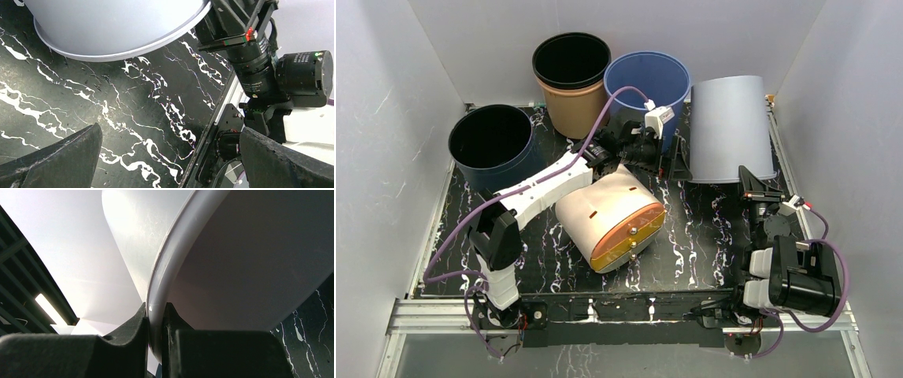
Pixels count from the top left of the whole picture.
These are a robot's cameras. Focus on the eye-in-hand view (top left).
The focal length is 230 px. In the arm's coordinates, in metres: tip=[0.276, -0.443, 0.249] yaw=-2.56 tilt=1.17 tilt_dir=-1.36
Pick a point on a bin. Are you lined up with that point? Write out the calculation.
Bin: at (109, 13)
Going straight down, the gripper lands at: (64, 135)
Offset right in the image ~ -0.015 m (measured in the arm's xy plane; from this camera angle, the point appears right of the landing spot)
Offset up in the image ~ 0.104 m
Image right, in the arm's axes = (cos(yaw), sin(yaw)) = (cos(-2.56), sin(-2.56)) = (-0.836, -0.549)
Image up, in the arm's axes = (-sin(yaw), cos(yaw)) = (0.549, -0.836)
Move = offset right * image right + offset up * image up = -0.015 * (-0.836, -0.549) + 0.104 * (0.549, -0.836) = (0.070, -0.079) m
Goal = tip + move = (0.276, -0.443) + (0.070, -0.079) = (0.346, -0.522) m
Distance to move = sqrt(0.070**2 + (-0.079)**2) = 0.106 m
Lined up (within 0.02 m)? 0.106 >= 0.02, so no
